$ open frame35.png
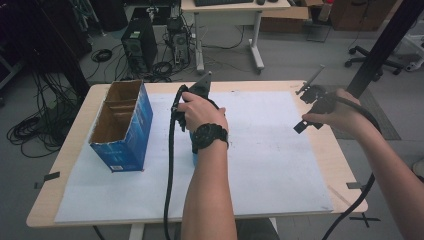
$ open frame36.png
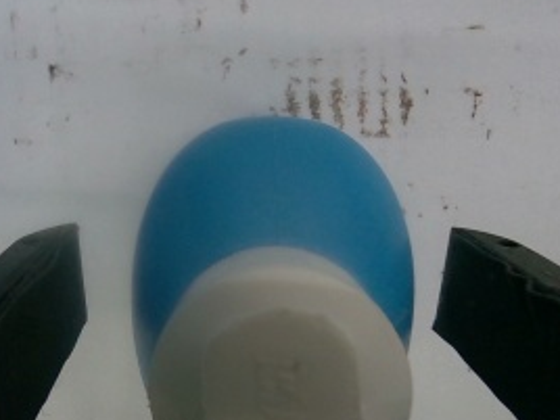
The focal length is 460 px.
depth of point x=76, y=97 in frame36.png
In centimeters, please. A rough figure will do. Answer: 23
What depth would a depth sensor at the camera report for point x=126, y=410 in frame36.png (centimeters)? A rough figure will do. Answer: 26
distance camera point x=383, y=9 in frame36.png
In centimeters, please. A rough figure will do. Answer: 23
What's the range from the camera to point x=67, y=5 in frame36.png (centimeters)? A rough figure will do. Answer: 22
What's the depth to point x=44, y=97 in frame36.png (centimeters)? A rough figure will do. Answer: 22
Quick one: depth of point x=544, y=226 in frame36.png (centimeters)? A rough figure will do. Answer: 25
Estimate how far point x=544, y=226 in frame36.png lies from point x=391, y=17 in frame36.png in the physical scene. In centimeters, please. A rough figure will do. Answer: 13
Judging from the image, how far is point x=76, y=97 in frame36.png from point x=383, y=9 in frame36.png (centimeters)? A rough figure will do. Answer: 16
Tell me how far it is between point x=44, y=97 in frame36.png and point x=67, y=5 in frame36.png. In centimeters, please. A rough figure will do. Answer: 5
